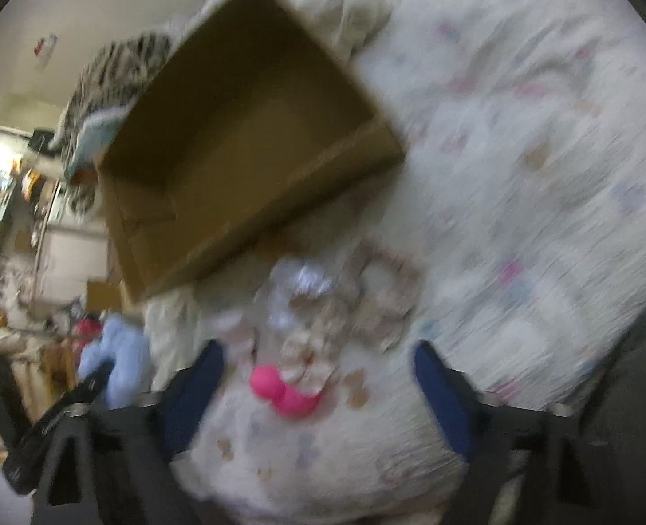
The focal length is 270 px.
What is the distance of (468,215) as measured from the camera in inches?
6.06

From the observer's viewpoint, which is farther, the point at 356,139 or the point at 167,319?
the point at 167,319

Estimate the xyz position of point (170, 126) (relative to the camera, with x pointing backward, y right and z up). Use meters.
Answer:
(-0.256, -0.178, 0.162)

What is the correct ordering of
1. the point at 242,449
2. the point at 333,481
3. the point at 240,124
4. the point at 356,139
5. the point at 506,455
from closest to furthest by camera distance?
the point at 506,455 → the point at 356,139 → the point at 333,481 → the point at 242,449 → the point at 240,124

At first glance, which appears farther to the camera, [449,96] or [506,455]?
[449,96]

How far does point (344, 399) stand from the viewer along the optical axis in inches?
6.92

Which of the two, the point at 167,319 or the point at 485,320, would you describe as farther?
the point at 167,319

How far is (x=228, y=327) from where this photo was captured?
271 millimetres

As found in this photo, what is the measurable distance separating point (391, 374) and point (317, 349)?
5.5 centimetres

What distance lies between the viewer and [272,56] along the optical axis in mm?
229

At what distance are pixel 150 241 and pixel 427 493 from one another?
367 mm

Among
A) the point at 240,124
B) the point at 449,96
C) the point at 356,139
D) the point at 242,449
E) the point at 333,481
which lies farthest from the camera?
the point at 240,124

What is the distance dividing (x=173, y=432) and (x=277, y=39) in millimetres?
312

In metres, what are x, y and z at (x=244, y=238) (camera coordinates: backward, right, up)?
(-0.210, -0.062, 0.019)

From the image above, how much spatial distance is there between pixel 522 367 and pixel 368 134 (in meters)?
0.15

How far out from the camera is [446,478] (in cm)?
11.5

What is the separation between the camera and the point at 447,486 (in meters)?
0.11

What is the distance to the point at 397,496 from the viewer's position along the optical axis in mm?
126

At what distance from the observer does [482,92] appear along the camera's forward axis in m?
0.17

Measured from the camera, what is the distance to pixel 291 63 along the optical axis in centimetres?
23.1

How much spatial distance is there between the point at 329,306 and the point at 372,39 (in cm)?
29.3

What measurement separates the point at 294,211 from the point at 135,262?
0.20m

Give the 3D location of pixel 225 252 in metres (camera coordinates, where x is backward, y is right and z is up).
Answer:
(-0.226, -0.084, 0.009)
